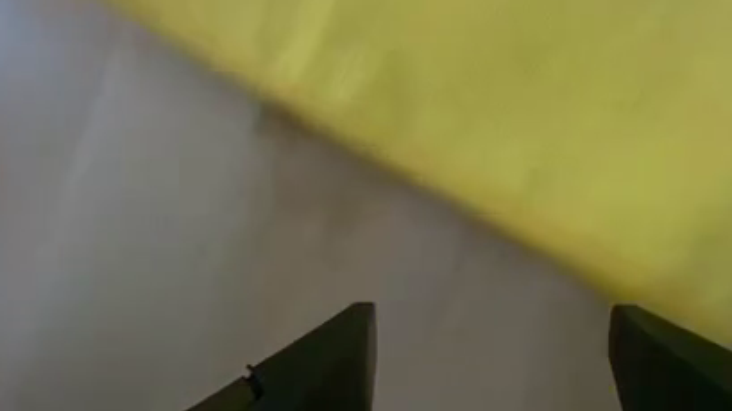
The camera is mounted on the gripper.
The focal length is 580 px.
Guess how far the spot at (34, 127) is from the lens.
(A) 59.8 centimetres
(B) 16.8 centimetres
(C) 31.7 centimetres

(B) 16.8 centimetres

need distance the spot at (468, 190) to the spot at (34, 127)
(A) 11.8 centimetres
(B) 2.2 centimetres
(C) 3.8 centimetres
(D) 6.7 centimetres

(A) 11.8 centimetres

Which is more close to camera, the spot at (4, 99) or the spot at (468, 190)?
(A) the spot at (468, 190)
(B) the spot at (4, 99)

(A) the spot at (468, 190)

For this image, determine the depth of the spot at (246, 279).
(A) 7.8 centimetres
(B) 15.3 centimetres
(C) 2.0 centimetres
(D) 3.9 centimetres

(B) 15.3 centimetres

